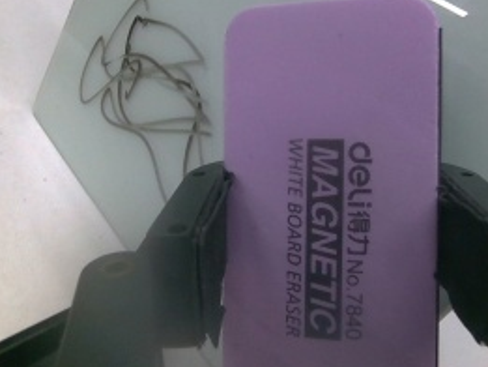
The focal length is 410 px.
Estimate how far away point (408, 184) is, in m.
0.08
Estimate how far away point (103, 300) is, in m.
0.06
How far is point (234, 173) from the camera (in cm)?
8.7
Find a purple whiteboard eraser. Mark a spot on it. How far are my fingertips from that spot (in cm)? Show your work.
Where the fingertips would meet: at (323, 191), depth ~ 11.2 cm
Purple whiteboard eraser: at (333, 60), depth ~ 8.4 cm
Forward = object depth - fingertip depth = 8.4 - 11.2 = -2.8 cm
Right of the fingertips ~ 0.0 cm
Down from the fingertips ~ -2.9 cm
Distance = sqrt(forward**2 + right**2 + down**2) = sqrt((-2.8)**2 + 0.0**2 + (-2.9)**2) = 4.0 cm
